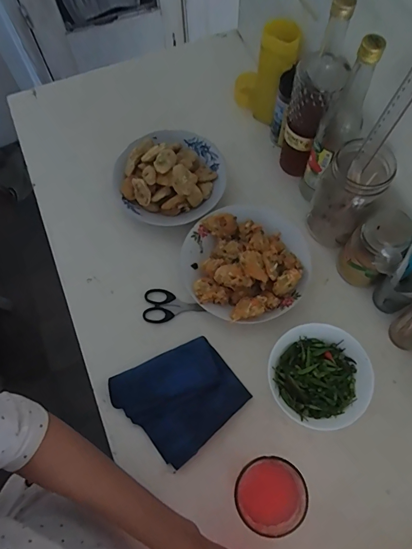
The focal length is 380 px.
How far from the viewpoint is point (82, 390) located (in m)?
1.22

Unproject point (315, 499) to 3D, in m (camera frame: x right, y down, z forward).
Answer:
(0.154, 0.315, 0.514)

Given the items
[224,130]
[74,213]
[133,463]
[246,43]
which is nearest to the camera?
[133,463]

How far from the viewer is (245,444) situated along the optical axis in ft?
1.74

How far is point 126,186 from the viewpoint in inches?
25.89

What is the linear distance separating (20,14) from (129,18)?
0.39 m

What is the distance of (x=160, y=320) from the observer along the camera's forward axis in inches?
23.98

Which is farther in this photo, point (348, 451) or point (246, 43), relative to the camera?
point (246, 43)

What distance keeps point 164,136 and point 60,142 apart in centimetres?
44.5

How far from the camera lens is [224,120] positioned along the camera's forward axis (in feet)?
3.27

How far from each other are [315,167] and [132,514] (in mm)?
545

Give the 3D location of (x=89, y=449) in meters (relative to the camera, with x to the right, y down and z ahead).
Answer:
(-0.112, 0.169, 0.360)

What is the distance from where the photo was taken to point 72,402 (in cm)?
121.0

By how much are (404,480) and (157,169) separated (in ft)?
1.97

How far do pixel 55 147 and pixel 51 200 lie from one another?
41.7cm

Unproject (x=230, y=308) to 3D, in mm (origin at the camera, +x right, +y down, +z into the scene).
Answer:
(37, 53, 590)

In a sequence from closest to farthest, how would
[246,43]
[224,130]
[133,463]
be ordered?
[133,463] → [246,43] → [224,130]

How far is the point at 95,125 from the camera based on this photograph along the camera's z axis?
3.442ft

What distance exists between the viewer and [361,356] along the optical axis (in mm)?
548

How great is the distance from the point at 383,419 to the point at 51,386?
1029 millimetres

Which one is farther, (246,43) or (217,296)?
(246,43)

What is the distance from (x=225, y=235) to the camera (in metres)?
0.63

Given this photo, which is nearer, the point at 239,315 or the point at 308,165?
the point at 239,315
